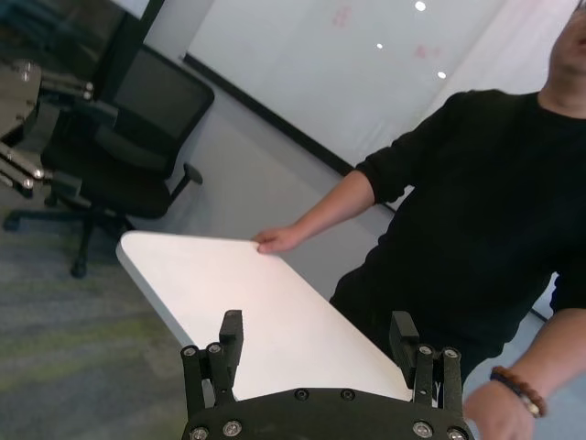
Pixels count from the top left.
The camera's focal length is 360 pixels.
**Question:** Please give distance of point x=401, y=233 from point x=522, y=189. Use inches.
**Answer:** 10.0 inches

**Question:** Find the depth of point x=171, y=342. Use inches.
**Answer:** Roughly 61.5 inches from the viewpoint.

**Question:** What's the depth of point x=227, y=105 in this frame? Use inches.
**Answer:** 73.5 inches from the camera.

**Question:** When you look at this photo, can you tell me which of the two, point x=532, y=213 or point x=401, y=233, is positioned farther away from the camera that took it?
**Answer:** Point x=401, y=233 is deeper.

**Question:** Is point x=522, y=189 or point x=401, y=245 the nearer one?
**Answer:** It looks like point x=522, y=189 is nearer.

